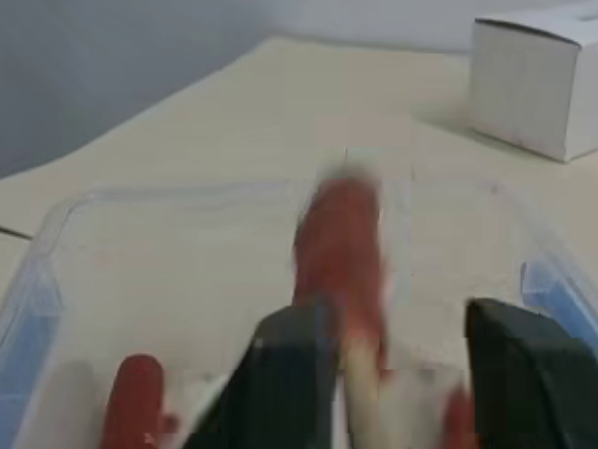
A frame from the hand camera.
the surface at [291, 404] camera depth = 69 mm
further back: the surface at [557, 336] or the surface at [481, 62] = the surface at [481, 62]
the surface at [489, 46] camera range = 448 mm
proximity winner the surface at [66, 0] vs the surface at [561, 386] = the surface at [561, 386]
